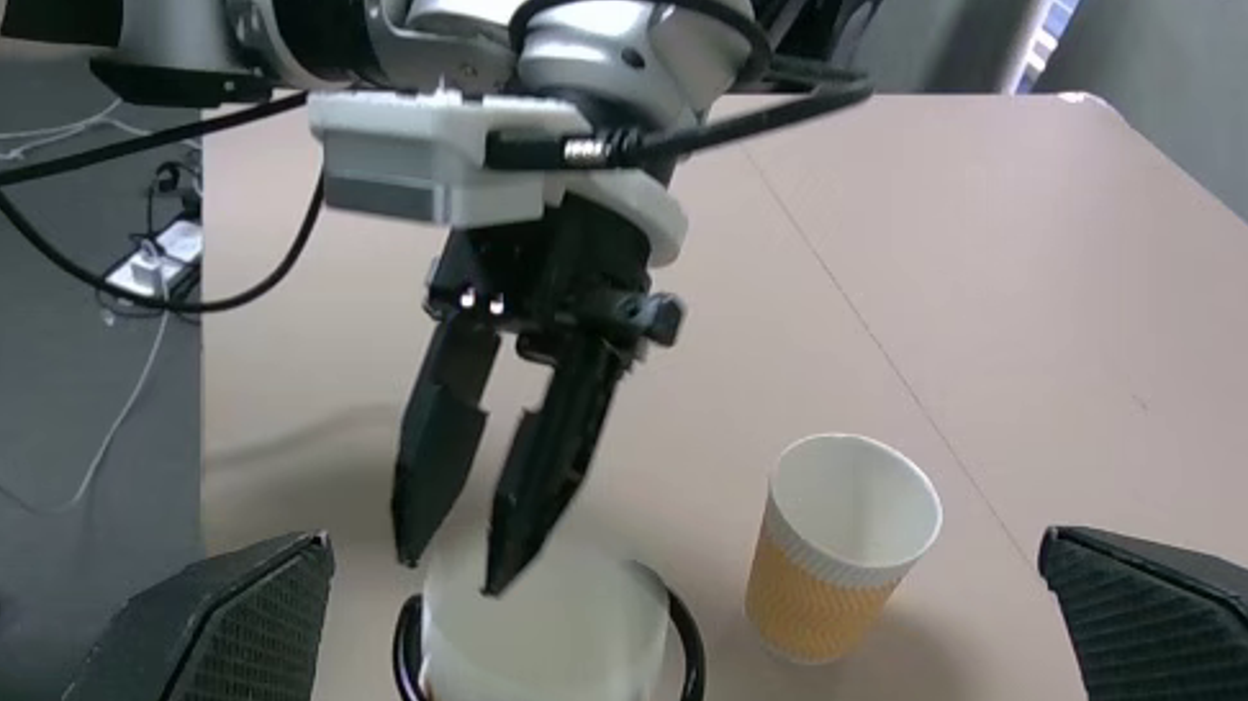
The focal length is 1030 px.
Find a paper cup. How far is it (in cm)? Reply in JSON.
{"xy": [856, 509], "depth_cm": 43.2}
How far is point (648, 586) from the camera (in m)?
0.302
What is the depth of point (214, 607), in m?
0.078
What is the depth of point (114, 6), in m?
0.348
